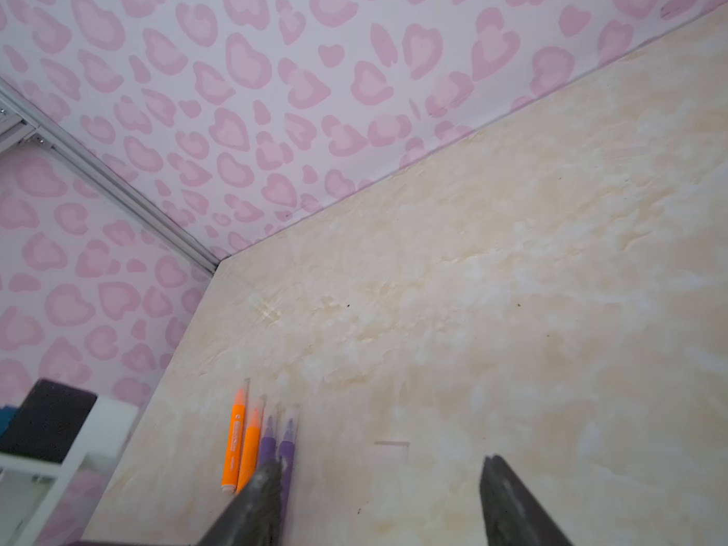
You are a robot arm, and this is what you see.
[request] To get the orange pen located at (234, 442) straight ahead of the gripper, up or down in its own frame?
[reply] down
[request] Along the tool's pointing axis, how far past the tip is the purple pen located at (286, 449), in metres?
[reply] 0.186 metres
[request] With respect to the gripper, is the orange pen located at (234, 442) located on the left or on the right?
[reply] left
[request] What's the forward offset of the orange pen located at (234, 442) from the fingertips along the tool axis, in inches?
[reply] 8.7 inches
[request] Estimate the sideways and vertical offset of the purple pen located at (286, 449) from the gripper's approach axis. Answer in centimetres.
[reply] left by 9.7 centimetres / down by 22.0 centimetres
